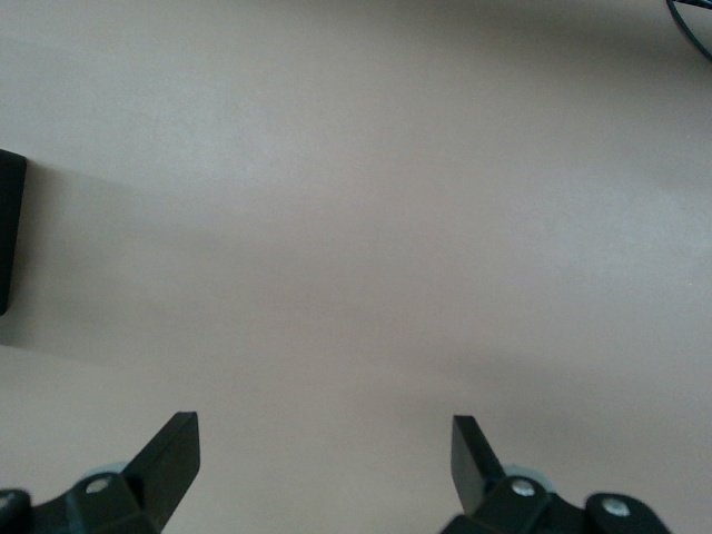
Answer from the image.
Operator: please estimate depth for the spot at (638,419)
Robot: 0.590 meters
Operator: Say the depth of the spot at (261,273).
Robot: 0.582 meters
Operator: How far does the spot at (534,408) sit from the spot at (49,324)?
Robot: 0.683 meters
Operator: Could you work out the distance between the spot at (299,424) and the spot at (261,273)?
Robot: 0.217 meters
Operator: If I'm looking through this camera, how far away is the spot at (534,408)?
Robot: 0.591 meters
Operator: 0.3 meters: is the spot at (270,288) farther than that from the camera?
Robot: Yes
